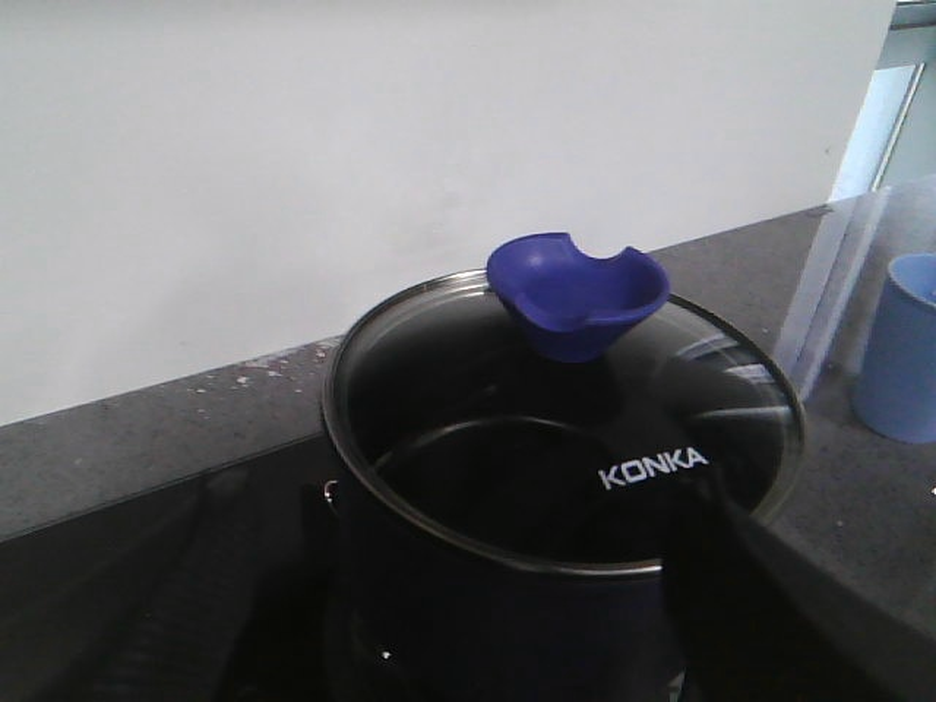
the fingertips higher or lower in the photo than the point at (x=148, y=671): higher
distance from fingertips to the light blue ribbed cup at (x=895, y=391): 44.8 cm
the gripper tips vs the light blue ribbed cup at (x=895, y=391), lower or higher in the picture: lower
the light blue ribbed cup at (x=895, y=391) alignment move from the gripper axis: right by 28.0 cm; down by 13.4 cm
